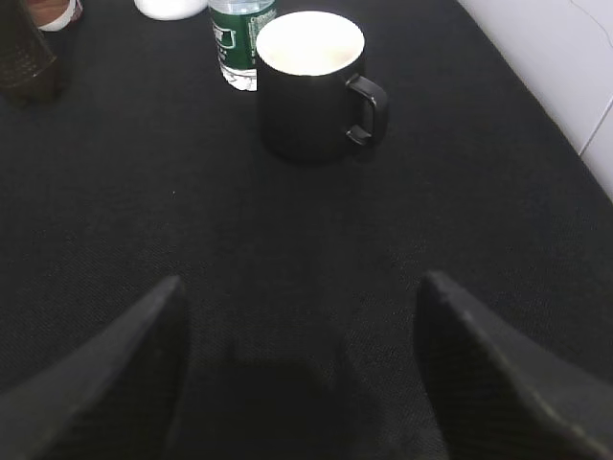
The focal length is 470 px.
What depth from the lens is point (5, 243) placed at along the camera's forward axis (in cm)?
28.2

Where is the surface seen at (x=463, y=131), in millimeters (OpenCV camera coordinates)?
(105, -55, 322)

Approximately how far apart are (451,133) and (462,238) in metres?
0.086

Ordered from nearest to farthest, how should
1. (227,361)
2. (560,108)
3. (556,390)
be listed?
(556,390)
(227,361)
(560,108)

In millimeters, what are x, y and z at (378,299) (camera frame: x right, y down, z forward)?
(37, 46, 251)

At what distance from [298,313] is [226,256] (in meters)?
0.055

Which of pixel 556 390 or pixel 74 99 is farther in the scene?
pixel 74 99

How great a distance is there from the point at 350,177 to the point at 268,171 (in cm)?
5.4

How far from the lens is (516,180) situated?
0.295 m

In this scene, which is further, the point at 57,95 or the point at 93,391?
the point at 57,95

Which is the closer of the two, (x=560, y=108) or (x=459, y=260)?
(x=459, y=260)

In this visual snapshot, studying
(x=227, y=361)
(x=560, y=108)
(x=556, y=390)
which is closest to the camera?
(x=556, y=390)

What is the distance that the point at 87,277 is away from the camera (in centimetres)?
26.6

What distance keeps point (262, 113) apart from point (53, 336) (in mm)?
175

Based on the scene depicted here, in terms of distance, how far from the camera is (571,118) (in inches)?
12.89

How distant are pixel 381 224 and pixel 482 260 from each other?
0.193 ft

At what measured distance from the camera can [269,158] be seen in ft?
1.033

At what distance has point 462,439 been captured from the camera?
9.3 centimetres

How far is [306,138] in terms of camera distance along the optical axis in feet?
0.972

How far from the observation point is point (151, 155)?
0.320 m

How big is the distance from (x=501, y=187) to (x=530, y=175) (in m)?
0.021

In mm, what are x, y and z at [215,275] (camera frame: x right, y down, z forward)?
(-52, 35, 263)

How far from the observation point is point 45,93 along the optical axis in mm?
360
